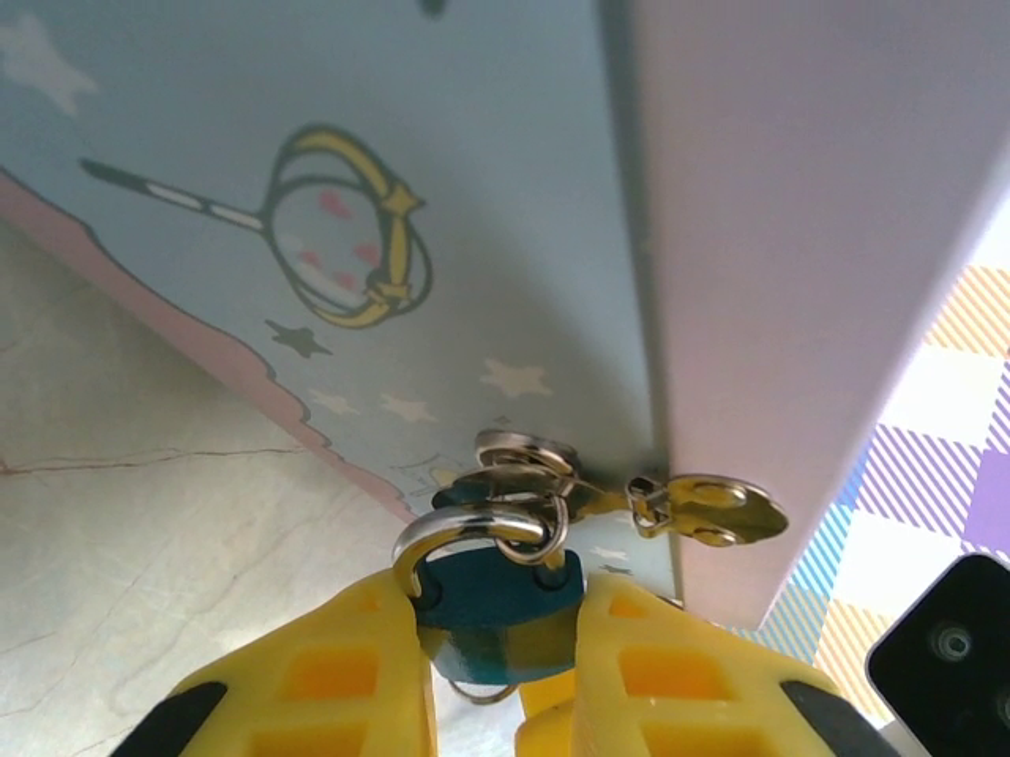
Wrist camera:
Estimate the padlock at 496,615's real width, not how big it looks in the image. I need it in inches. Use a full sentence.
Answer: To fit around the padlock at 496,615, the fingers should spread 0.9 inches.
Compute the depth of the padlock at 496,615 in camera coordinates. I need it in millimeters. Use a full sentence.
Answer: The padlock at 496,615 is at a depth of 81 millimeters.
